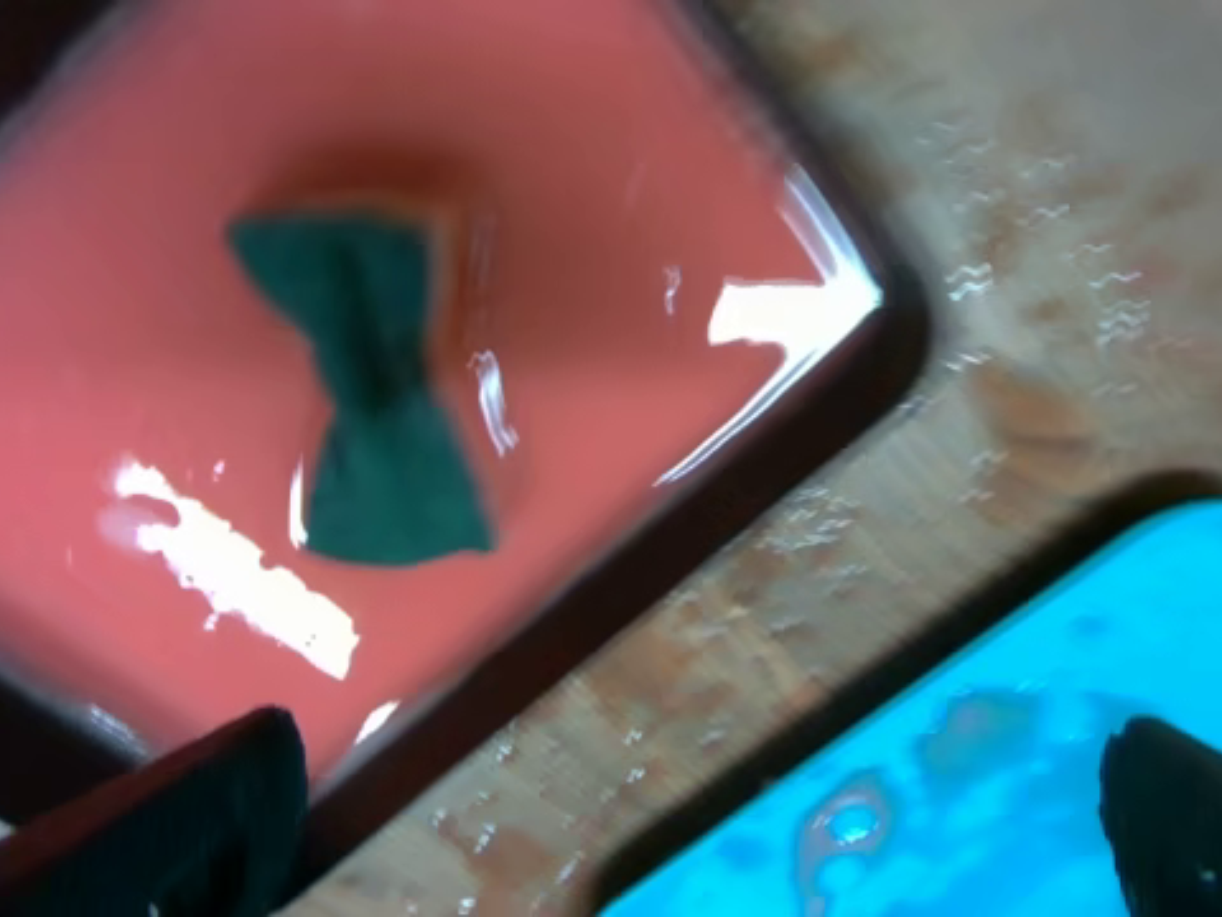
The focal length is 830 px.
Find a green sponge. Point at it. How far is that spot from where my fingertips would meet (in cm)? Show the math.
Where the fingertips would meet: pixel (696, 754), depth ≈ 9.5 cm
Green sponge: pixel (337, 263), depth ≈ 18.2 cm
Ahead = object depth − fingertip depth = 18.2 − 9.5 = 8.7 cm
Right of the fingertips ≈ -8.1 cm
Down from the fingertips ≈ -7.7 cm
Straight-line distance = √(ahead² + right² + down²) = √(8.7² + (-8.1)² + (-7.7)²) = 14.2 cm
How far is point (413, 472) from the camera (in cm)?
20.8
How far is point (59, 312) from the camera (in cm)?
20.1
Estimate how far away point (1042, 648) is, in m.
0.284
